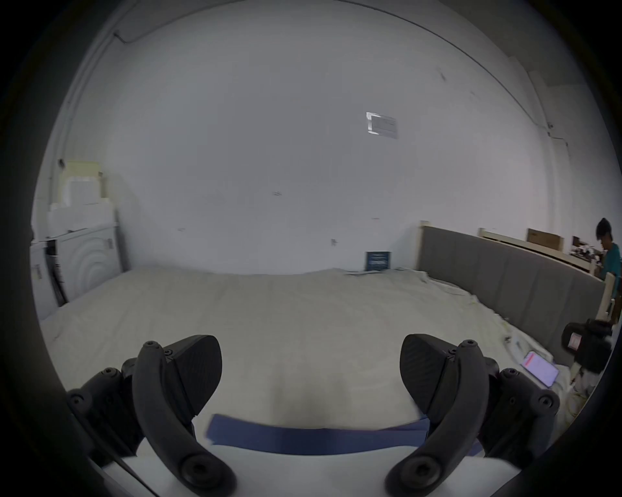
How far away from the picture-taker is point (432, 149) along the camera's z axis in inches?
41.09

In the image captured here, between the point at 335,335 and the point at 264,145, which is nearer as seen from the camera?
the point at 335,335

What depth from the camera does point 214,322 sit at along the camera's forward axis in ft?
1.77

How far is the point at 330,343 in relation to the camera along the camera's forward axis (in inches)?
19.03

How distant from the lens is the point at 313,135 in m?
0.96

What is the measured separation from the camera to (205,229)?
1015mm

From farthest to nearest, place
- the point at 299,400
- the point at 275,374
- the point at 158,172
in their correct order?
1. the point at 158,172
2. the point at 275,374
3. the point at 299,400

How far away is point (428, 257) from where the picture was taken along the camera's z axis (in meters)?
0.98

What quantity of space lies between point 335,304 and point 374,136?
1035 millimetres

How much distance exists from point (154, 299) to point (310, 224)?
36.41 inches

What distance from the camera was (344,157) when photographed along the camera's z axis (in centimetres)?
101.0

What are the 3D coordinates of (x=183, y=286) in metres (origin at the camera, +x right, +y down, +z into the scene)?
(-0.651, 0.190, 0.775)

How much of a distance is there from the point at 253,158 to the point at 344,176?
552 mm

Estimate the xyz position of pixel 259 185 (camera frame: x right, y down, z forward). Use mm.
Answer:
(-302, -367, 999)

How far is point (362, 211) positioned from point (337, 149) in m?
0.41

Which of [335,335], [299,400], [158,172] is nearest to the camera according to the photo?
[299,400]

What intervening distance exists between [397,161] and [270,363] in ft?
4.20

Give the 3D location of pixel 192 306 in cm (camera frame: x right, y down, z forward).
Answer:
(-48.0, 23.0, 61.6)

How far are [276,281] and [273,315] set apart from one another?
0.31m

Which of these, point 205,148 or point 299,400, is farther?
point 205,148

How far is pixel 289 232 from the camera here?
42.36 inches

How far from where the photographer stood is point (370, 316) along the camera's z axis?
61.2 centimetres

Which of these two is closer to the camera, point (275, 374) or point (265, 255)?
point (275, 374)
